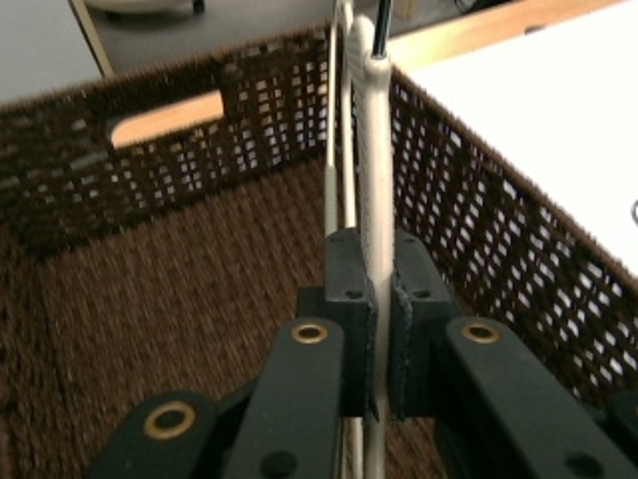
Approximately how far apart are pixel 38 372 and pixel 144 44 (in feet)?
5.366

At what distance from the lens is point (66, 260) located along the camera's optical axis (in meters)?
0.315

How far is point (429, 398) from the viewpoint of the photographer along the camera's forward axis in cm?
8.1

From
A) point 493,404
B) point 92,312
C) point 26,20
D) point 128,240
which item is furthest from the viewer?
point 26,20

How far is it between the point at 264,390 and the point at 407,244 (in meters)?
0.056

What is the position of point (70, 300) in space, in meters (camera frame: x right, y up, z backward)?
(-0.170, -0.042, -0.297)

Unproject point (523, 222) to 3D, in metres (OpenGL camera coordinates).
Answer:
(0.103, 0.008, -0.216)

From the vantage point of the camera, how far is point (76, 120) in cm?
26.3

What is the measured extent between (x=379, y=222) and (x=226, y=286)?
9.28 inches

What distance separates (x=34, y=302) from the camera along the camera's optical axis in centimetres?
27.6

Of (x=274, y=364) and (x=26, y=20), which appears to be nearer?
(x=274, y=364)

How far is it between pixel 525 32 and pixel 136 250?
21.63 inches

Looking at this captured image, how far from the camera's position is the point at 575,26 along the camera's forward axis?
21.31 inches

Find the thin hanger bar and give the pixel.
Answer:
(371,200)

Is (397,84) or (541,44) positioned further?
(541,44)

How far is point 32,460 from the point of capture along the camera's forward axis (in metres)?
0.196

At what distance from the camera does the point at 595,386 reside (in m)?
0.211

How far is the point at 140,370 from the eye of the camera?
270 millimetres
